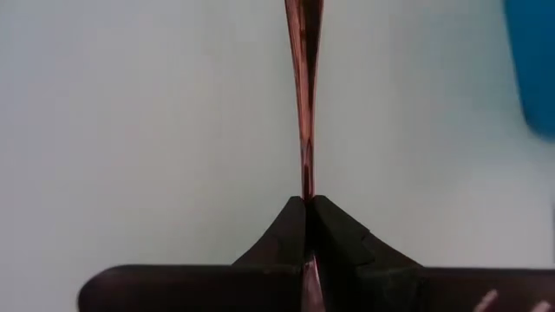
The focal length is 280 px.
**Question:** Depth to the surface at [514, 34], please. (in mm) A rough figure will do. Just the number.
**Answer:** 171

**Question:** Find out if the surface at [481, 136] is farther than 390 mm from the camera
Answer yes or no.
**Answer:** no

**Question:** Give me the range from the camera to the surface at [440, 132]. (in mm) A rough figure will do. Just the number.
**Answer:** 158

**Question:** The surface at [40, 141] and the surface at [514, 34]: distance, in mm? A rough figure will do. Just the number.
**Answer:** 267

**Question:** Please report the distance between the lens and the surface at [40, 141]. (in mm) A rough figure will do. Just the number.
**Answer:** 126

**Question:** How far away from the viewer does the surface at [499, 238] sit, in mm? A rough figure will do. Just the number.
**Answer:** 154

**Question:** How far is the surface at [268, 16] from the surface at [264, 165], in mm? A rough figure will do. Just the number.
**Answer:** 81

